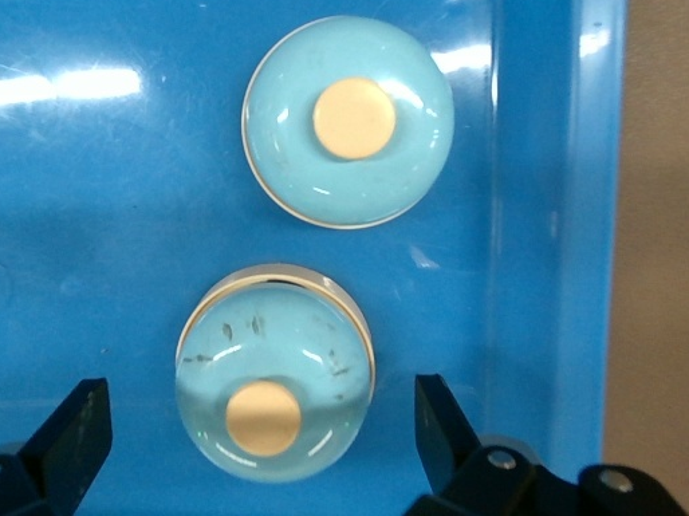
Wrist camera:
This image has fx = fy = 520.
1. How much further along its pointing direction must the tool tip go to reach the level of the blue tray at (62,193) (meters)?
0.019
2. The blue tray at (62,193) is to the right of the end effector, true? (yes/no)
no
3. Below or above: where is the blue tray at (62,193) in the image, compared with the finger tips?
above
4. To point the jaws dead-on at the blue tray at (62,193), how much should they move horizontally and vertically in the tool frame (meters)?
left 0.069 / up 0.059
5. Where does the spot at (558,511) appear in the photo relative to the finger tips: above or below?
below
